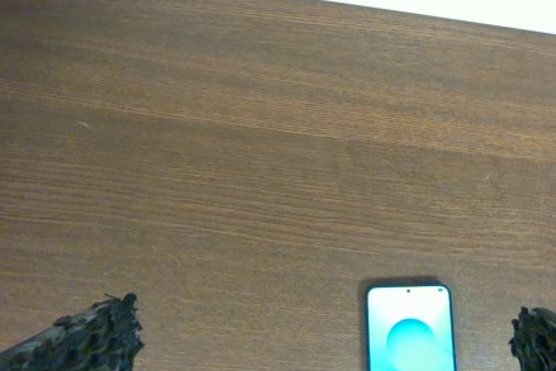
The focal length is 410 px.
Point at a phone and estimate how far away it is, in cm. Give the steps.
Position in the image: (410, 323)
Endpoints: (368, 348), (454, 344)
Size in the image = sqrt((454 - 368)**2 + (348 - 344)**2) = 86 px
True size ~ 7.5 cm
Distance from the camera = focal length * true size / size in the image = 410 * 7.5 / 86 = 35.8 cm
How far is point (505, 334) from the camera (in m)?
0.366
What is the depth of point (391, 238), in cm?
37.6
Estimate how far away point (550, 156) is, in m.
0.413
